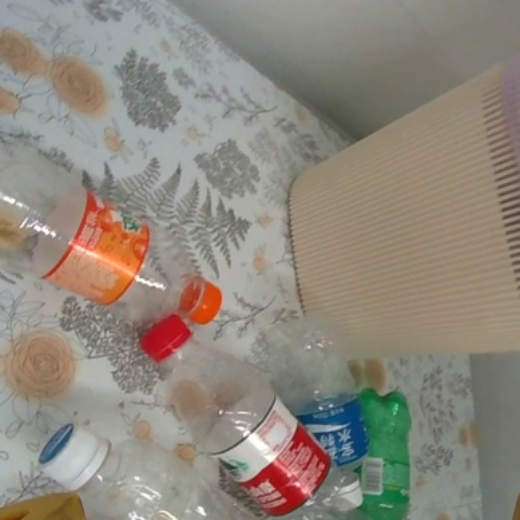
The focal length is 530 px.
Q1. If a cover slid in from the right edge of the image, would the light-blue label at (337, 427) be hidden before or after the orange label at (99, 266)?
A1. Before.

Q2. Looking from the bottom of the picture upward, is the orange label at (99, 266) seen earlier than the light-blue label at (337, 427)?
A2. No.

Q3. In a top-bottom mirrored copy of this photo, which side shows the orange label at (99, 266), left or right?
A3. Left.

